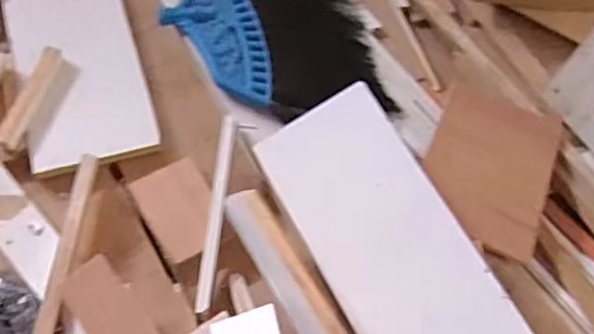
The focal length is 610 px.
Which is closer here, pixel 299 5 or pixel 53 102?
pixel 53 102

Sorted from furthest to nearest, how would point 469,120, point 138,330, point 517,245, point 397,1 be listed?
point 397,1 → point 469,120 → point 517,245 → point 138,330

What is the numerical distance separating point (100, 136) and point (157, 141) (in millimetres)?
67

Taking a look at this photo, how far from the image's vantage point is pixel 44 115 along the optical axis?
708 millimetres

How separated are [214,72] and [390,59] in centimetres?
23.6

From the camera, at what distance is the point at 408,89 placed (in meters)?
0.790

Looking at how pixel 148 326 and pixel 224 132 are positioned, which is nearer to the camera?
pixel 148 326

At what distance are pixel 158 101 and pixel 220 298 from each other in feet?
0.860

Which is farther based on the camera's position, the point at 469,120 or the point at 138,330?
the point at 469,120

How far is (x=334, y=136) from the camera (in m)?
0.681

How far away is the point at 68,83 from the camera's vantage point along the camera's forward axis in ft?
2.415

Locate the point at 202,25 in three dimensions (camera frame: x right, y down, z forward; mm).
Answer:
(-119, -177, 760)

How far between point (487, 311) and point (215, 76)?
395 millimetres

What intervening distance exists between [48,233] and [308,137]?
0.996ft

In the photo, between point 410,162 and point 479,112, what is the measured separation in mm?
153

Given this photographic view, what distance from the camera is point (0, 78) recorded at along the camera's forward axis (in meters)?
0.705

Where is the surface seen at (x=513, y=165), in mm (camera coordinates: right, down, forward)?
(250, -2, 724)

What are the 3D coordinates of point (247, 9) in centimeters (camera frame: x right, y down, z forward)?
(-6.3, -20.2, 77.6)

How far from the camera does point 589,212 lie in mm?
740

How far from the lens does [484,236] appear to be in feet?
2.232

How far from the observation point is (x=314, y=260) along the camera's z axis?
0.663m

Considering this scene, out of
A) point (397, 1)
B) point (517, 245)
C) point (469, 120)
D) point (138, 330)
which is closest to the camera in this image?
point (138, 330)

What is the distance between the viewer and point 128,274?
66.8cm
